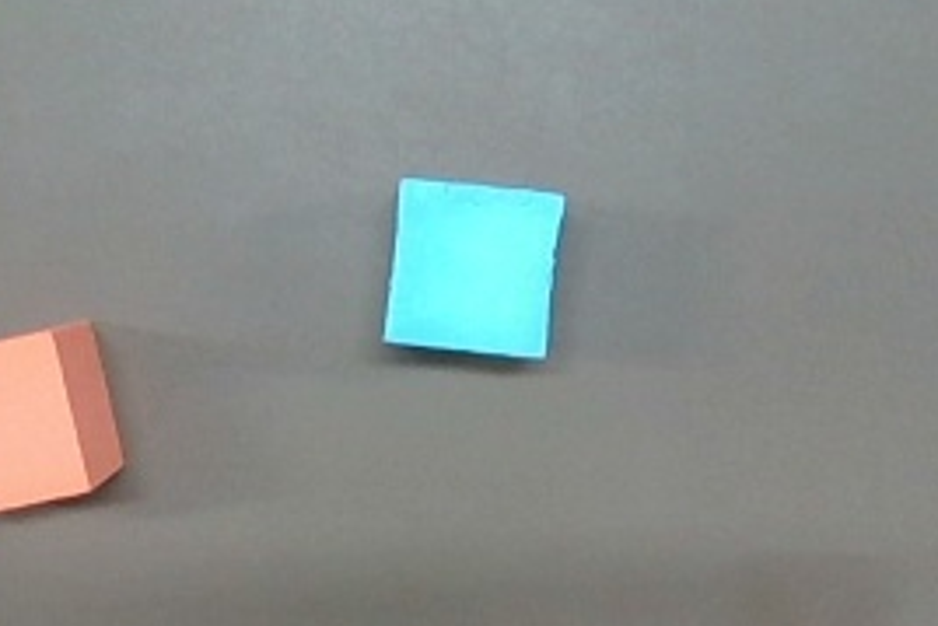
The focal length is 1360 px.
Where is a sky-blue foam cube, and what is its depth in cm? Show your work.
Position in the image: (474, 250)
Edges: (464, 353), (483, 186)
Span in pixels = sqrt((483 - 464)^2 + (353 - 186)^2) = 168 px
True span: about 6.1 cm
Distance = focal length * true span / span in pixels = 1360 * 6.1 / 168 = 49.4 cm
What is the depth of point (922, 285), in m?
0.548
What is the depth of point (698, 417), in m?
0.559
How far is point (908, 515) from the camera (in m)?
0.565
